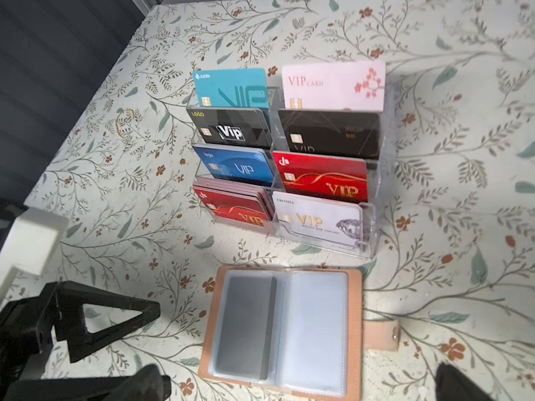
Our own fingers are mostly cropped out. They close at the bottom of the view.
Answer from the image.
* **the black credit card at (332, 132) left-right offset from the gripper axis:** Right by 3.0 cm
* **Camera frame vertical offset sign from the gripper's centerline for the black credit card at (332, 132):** Up
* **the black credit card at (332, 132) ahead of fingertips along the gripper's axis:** 17.7 cm
